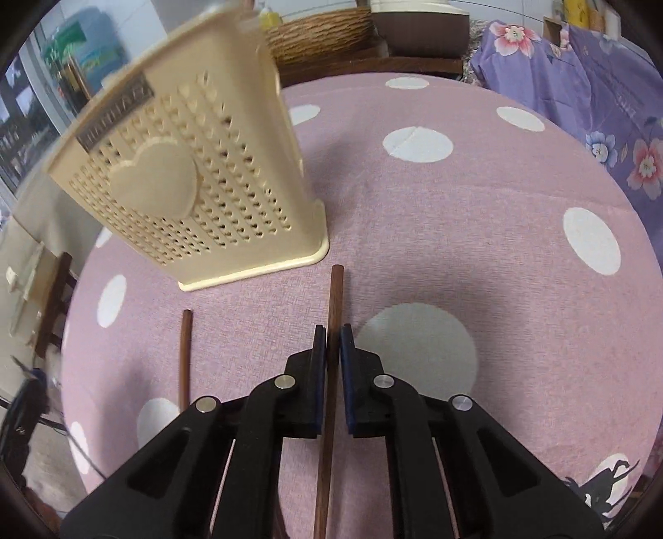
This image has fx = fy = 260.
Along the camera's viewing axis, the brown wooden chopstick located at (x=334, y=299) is 151 millimetres out.
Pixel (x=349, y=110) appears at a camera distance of 294 millimetres.
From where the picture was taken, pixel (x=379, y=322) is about 144 millimetres away.
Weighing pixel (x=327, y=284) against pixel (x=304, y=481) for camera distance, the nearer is pixel (x=304, y=481).
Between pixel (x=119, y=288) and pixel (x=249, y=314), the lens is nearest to pixel (x=249, y=314).
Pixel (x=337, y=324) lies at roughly 142 millimetres from the camera.
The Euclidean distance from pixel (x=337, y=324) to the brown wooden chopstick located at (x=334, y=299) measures 16 millimetres.
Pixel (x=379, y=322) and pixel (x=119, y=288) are 296 millimetres apart.
